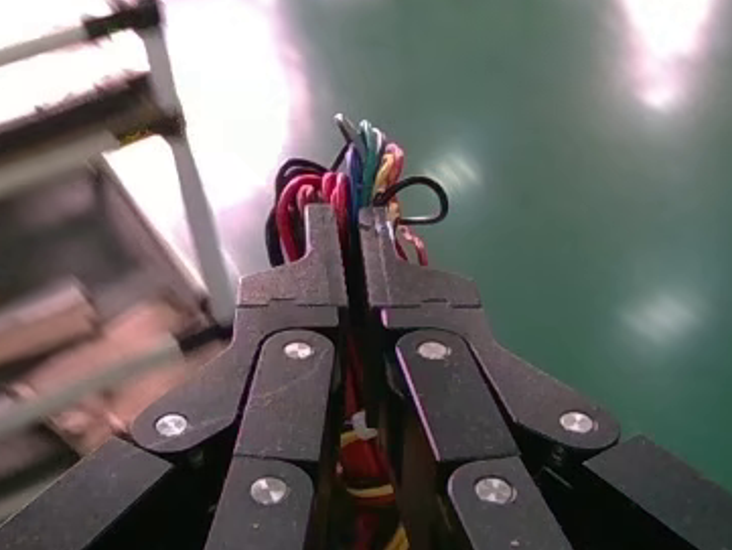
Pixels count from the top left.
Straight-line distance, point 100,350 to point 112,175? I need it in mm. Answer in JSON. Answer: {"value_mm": 438}
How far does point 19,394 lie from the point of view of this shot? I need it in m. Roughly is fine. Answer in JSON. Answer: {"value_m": 1.08}
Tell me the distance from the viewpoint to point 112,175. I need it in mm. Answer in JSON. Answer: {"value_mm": 1463}
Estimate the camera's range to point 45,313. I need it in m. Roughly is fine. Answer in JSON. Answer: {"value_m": 1.21}
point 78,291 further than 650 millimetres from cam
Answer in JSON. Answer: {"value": true}
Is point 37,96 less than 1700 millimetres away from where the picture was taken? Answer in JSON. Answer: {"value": true}
